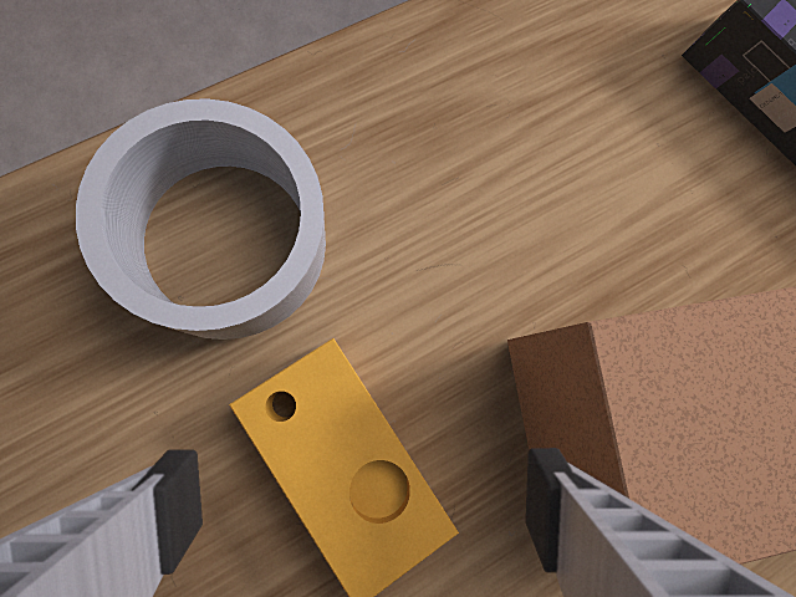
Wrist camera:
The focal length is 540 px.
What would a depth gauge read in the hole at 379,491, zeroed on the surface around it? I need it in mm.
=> 9
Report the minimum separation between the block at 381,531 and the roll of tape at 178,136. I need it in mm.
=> 21
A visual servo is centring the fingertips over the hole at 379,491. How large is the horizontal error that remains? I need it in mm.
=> 29
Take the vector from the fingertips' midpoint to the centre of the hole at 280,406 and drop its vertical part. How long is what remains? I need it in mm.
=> 30
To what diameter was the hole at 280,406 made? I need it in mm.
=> 13
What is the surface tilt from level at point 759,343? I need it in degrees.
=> 0
